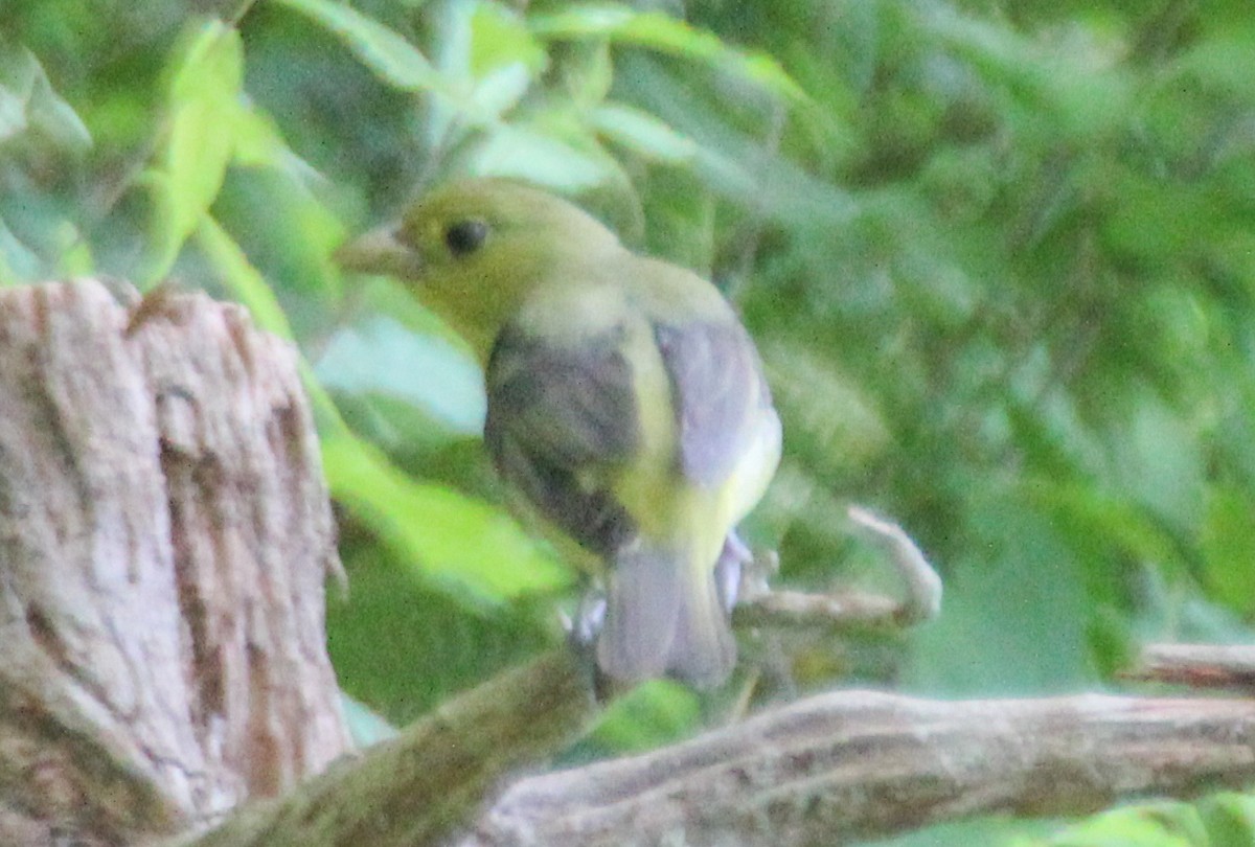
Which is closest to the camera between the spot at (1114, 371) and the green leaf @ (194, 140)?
The green leaf @ (194, 140)
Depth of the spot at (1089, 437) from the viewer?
Approx. 0.728 m
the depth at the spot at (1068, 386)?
Approx. 0.748 m
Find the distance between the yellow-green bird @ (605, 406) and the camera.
Approx. 0.512 m
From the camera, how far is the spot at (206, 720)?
Approx. 0.533 m
